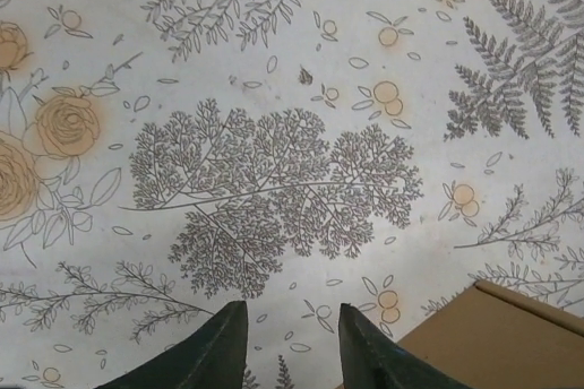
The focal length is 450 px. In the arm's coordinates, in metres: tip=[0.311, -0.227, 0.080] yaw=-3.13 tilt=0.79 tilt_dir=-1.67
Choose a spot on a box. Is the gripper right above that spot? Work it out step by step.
Box: pixel (511, 346)
Where the gripper would land: (280, 287)
Gap right in the picture: about 0.079 m
Gap up in the picture: about -0.013 m
Picture right, in the arm's axes = (cos(yaw), sin(yaw)) = (cos(-3.13), sin(-3.13)) = (-1.000, -0.012)
Picture up, in the arm's axes = (-sin(yaw), cos(yaw)) = (0.012, -1.000)
Move = gap right * picture right + gap up * picture up = 0.079 * (-1.000, -0.012) + (-0.013) * (0.012, -1.000) = (-0.079, 0.012) m
Goal = tip + move = (0.311, -0.227) + (-0.079, 0.012) = (0.232, -0.215) m
Distance to move = sqrt((-0.079)^2 + 0.012^2) = 0.080 m
Lined up (within 0.02 m)? 0.080 >= 0.02, so no
